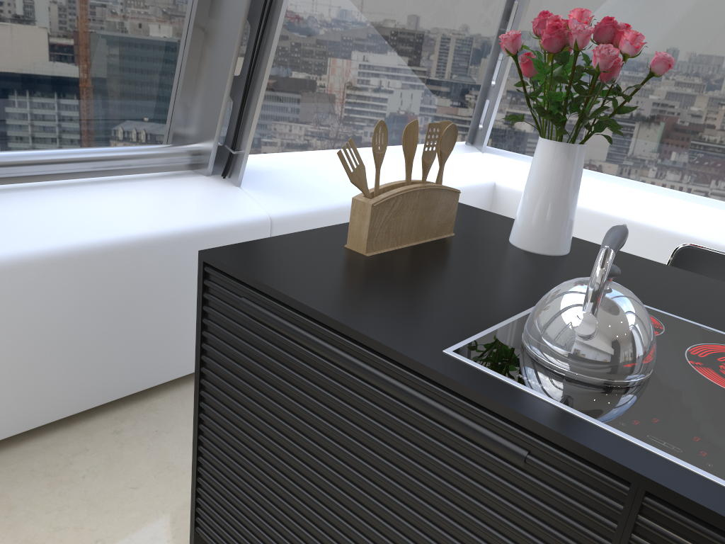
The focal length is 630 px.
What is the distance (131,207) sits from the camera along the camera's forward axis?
7.10 feet

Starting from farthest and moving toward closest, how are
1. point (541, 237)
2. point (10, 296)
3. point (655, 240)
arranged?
1. point (655, 240)
2. point (10, 296)
3. point (541, 237)

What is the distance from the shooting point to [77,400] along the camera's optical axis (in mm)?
2063

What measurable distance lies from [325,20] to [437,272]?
5.87 ft

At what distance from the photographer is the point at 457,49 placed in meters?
3.58

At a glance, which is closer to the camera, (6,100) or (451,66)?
(6,100)

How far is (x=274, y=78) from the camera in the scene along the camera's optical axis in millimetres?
2756

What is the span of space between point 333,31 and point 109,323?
1.64m

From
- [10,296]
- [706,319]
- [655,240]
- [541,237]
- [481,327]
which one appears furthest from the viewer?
[655,240]

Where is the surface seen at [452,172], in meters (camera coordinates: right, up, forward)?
(0.51, 0.56, 3.55)

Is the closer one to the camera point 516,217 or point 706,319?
point 706,319

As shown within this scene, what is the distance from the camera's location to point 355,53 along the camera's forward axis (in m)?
3.02

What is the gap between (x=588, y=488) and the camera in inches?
33.2

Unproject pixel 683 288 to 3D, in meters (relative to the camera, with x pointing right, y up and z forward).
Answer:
(0.77, -0.04, 1.50)

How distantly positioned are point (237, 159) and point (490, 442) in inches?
72.9

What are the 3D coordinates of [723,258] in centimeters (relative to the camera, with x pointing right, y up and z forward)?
(108, 4, 187)

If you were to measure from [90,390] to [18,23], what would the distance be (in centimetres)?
117

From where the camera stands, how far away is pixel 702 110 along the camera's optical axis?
3.23 meters

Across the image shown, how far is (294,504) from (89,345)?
3.50 feet

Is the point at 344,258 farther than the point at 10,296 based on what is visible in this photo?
No

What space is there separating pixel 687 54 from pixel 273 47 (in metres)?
2.18

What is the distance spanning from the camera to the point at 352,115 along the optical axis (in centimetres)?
327

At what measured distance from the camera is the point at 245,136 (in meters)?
2.44
